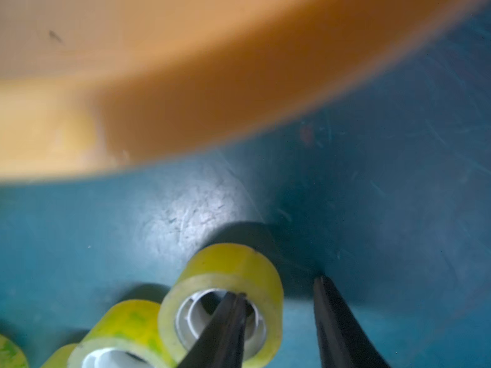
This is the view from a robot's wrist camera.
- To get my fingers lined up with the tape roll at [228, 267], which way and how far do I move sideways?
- Left: 0.7 inches.
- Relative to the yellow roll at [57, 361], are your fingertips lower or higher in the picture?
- Higher.
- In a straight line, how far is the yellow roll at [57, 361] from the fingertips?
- Roughly 4.4 inches.
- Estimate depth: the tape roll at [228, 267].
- Roughly 3.0 inches.
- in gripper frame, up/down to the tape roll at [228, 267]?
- Up: 1.1 inches.
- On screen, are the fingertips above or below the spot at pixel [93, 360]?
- Above.
